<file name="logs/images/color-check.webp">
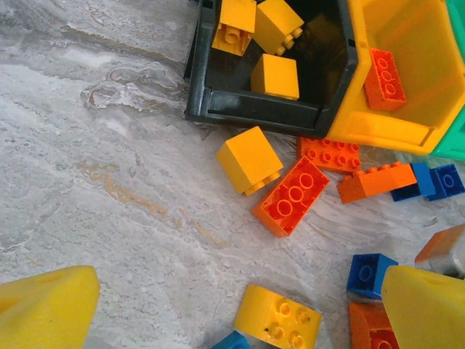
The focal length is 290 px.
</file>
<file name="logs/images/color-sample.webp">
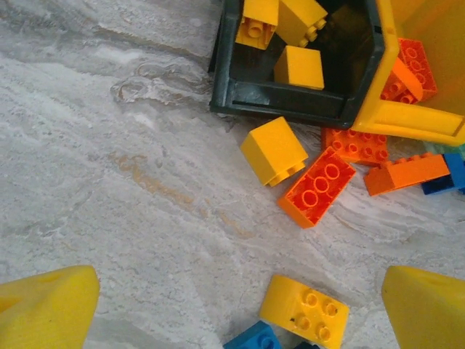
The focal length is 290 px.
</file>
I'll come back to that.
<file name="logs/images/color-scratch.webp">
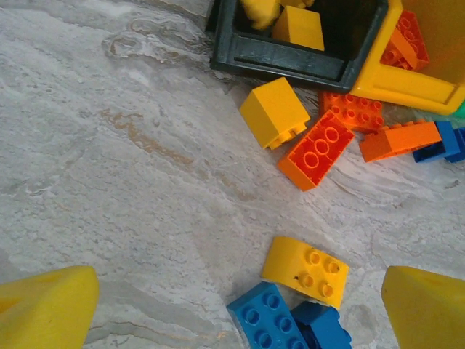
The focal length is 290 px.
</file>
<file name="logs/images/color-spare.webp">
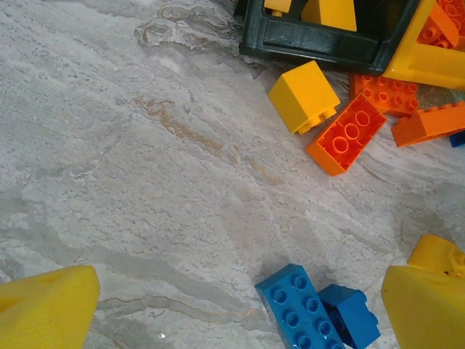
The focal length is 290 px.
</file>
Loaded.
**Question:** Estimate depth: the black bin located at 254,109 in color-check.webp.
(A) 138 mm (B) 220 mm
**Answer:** B

